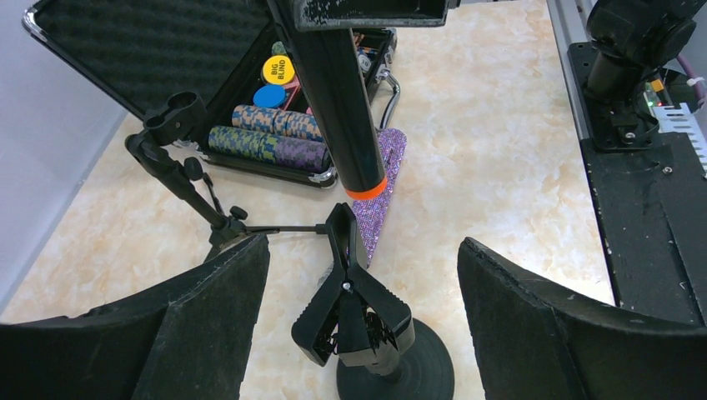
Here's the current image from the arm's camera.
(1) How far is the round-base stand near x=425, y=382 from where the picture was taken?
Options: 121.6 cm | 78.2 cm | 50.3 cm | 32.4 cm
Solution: 32.4 cm
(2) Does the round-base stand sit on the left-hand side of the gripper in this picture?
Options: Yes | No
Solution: No
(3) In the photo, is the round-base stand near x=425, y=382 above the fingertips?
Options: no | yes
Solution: no
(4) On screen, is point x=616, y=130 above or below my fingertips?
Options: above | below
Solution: above
